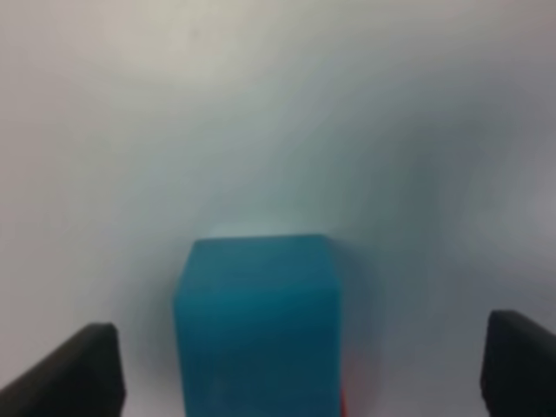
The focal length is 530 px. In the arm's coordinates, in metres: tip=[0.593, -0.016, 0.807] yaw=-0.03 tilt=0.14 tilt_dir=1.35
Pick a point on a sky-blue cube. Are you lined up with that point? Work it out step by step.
Sky-blue cube: at (256, 330)
Where the gripper would land: (290, 340)
Gap right in the picture ≈ -0.008 m
Gap up in the picture ≈ 0.003 m
Picture right, in the arm's axes = (cos(yaw), sin(yaw)) = (cos(-0.03), sin(-0.03)) = (1.000, -0.030)
Picture up, in the arm's axes = (-sin(yaw), cos(yaw)) = (0.030, 1.000)
Move = gap right * picture right + gap up * picture up = -0.008 * (1.000, -0.030) + 0.003 * (0.030, 1.000) = (-0.008, 0.003) m
Target = tip + move = (0.593, -0.016) + (-0.008, 0.003) = (0.585, -0.013) m
Length of the move = sqrt((-0.008)^2 + 0.003^2) = 0.009 m
Lined up (within 0.02 m)? 0.009 < 0.02, so yes
